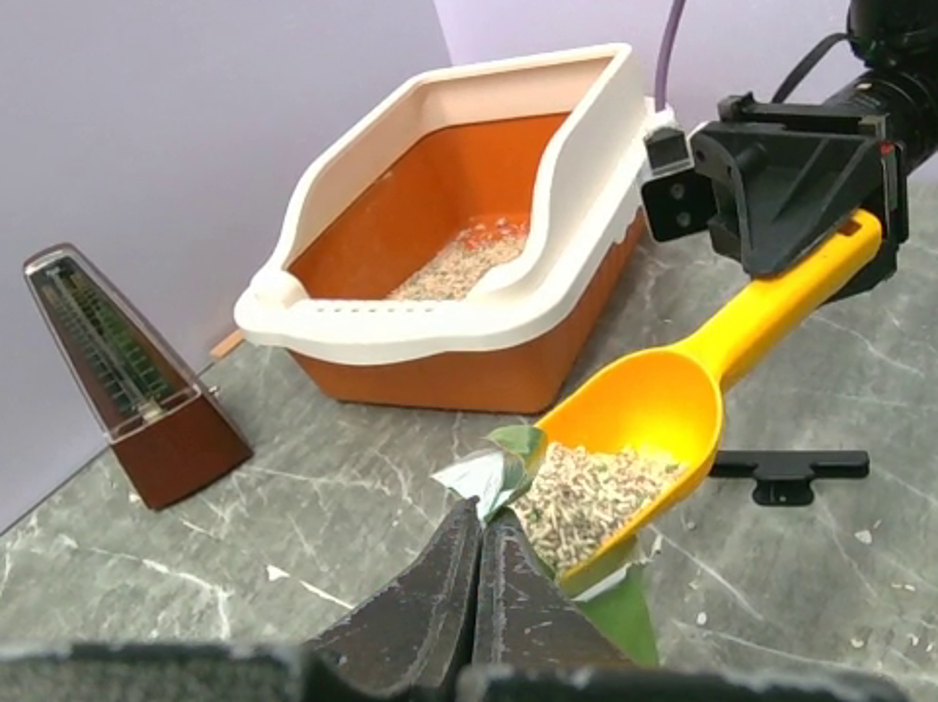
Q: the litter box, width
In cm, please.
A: 27.4
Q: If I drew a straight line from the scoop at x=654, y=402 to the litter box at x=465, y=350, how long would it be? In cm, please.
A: 22.6
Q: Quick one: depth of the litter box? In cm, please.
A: 50.7
